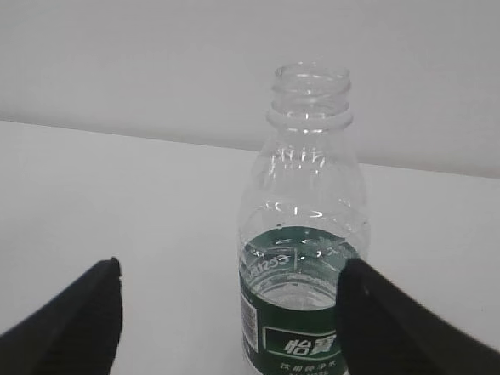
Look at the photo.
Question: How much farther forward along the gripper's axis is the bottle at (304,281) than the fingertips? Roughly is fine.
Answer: Roughly 5 centimetres.

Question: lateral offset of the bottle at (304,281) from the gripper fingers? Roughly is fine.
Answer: 4 centimetres to the right to line up with the bottle at (304,281).

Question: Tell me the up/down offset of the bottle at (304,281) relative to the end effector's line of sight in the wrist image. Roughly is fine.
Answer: The bottle at (304,281) is 4 centimetres down.

